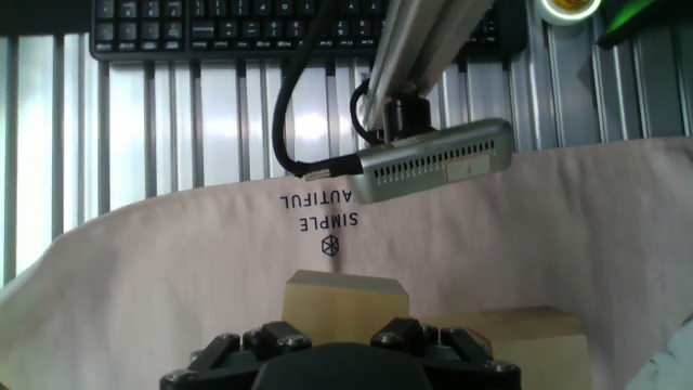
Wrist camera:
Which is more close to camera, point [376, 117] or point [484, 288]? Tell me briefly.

Point [376, 117], by the look of it.

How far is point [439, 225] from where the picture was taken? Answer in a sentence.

I'd say 42.7 centimetres.

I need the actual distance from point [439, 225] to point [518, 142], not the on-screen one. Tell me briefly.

Looks like 10.5 centimetres.

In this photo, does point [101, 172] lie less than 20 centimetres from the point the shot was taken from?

No

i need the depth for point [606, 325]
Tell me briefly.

42.4 centimetres, roughly.

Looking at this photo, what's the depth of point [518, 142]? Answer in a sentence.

I'd say 44.0 centimetres.

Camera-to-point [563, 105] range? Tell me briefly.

Somewhere near 44.5 centimetres.

